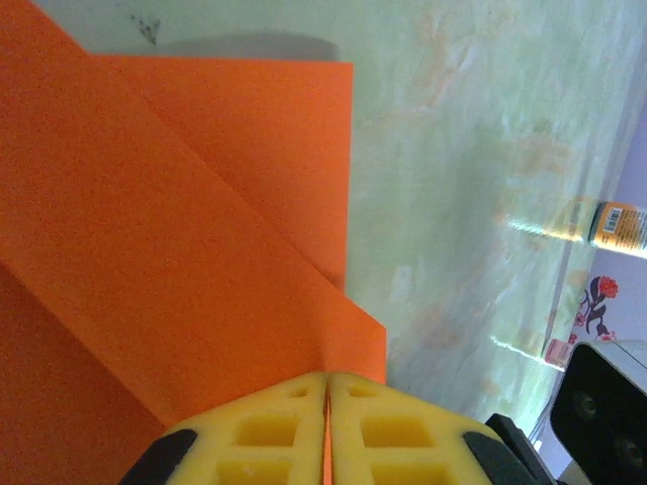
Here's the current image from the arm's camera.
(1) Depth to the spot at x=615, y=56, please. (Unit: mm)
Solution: 293 millimetres
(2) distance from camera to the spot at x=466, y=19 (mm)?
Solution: 123 millimetres
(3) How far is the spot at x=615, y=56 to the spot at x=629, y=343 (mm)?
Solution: 260 millimetres
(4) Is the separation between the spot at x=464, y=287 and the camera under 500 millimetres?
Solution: Yes
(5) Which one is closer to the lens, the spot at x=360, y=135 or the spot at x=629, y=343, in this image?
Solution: The spot at x=360, y=135
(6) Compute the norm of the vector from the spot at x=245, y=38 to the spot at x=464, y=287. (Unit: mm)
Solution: 152 millimetres
